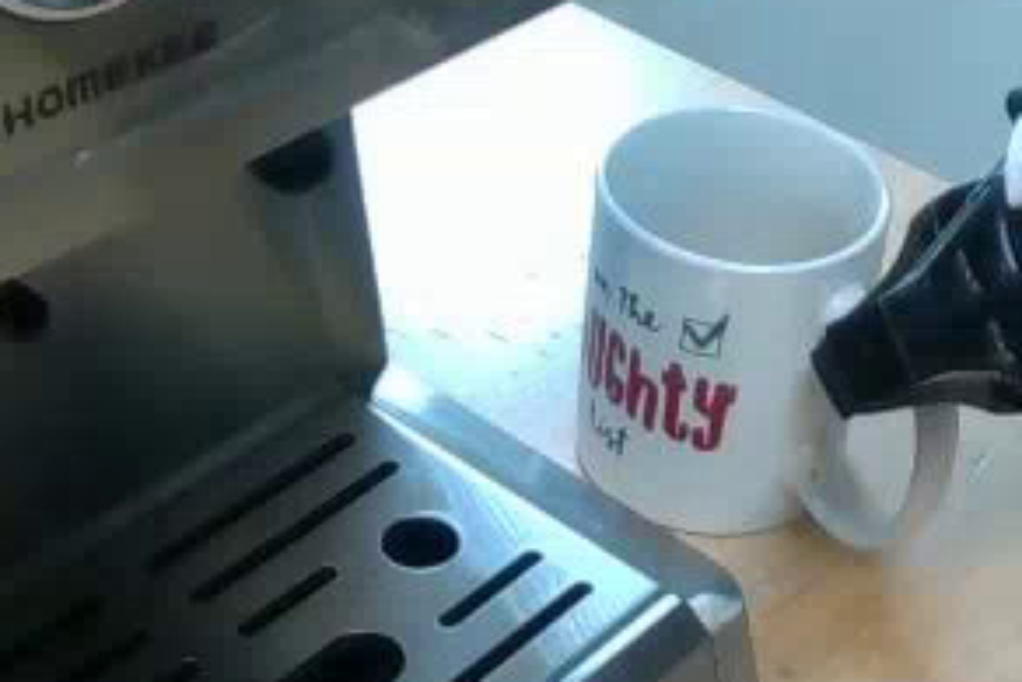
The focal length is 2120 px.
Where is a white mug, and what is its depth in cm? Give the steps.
Pixel: (740, 218)
Opposite edges: (758, 531), (794, 120)
Apparent span = sqrt((794 - 758)^2 + (531 - 120)^2) = 413 px
True span ≈ 11.7 cm
Depth = focal length * true span / apparent span = 2120 * 11.7 / 413 = 60.1 cm
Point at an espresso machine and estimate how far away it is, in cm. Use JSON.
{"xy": [71, 680], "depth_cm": 46.5}
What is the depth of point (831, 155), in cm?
59.4
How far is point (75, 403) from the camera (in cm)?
47.0
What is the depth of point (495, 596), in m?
0.498
